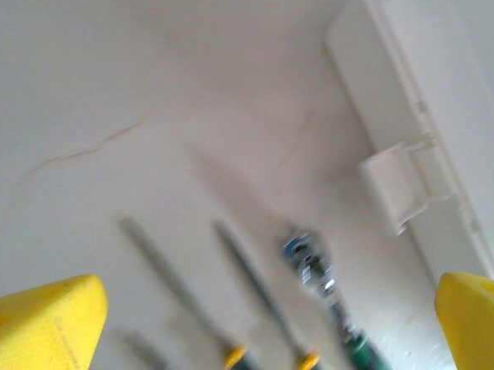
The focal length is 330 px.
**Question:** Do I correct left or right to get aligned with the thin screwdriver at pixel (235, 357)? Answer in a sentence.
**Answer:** In the photo, the thin screwdriver at pixel (235, 357) is found to the left of the gripper.

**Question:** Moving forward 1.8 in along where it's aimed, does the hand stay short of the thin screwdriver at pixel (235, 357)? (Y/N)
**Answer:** Y.

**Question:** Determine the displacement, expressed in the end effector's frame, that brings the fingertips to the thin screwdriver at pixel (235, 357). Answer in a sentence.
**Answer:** The hand-frame displacement from the fingertips to the thin screwdriver at pixel (235, 357) is 0.8 in left, 5.1 in down and 2.7 in forward.

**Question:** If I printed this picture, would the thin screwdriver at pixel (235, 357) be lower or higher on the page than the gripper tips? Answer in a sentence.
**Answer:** In the picture, the thin screwdriver at pixel (235, 357) appears lower than the gripper tips.

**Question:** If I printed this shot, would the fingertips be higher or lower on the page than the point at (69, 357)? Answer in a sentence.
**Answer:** In the shot, the fingertips appear higher than the point at (69, 357).

